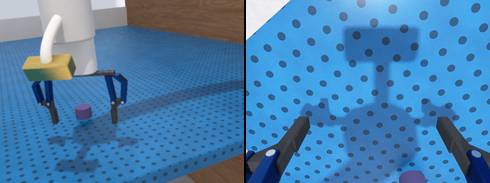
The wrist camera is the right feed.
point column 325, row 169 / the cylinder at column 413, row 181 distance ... 0.12m
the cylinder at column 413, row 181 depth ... 0.22m
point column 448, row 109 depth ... 0.19m
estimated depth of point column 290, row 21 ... 0.15m
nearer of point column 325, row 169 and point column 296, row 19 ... point column 296, row 19
